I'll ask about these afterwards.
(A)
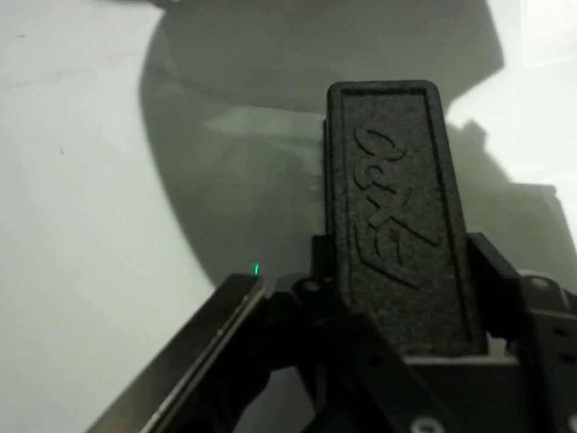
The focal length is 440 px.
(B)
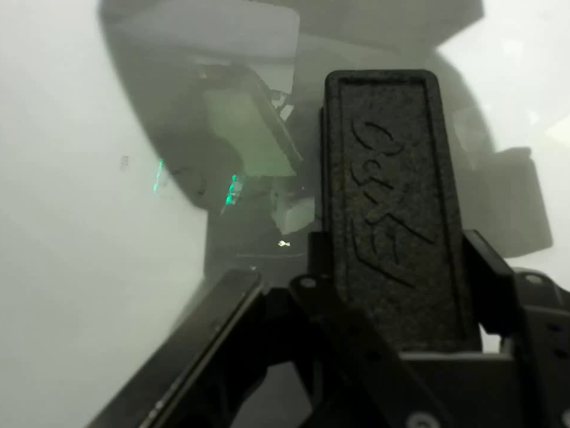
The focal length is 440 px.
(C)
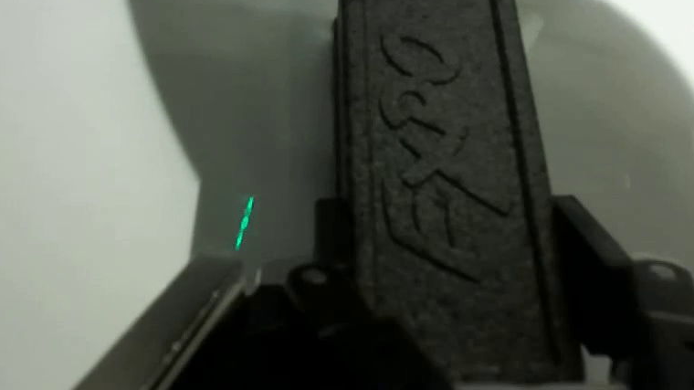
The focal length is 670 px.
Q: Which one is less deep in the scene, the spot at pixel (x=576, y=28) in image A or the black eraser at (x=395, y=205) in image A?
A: black eraser at (x=395, y=205) in image A
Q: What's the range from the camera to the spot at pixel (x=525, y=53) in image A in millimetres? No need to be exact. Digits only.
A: 247
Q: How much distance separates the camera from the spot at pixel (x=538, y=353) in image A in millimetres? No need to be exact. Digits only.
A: 85
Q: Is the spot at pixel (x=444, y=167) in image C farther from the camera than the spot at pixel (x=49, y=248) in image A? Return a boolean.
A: false
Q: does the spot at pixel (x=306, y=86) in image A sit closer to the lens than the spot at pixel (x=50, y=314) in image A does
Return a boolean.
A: false
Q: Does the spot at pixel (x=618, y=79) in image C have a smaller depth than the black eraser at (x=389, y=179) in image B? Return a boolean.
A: false
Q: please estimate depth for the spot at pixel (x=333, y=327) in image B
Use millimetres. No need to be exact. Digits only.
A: 95
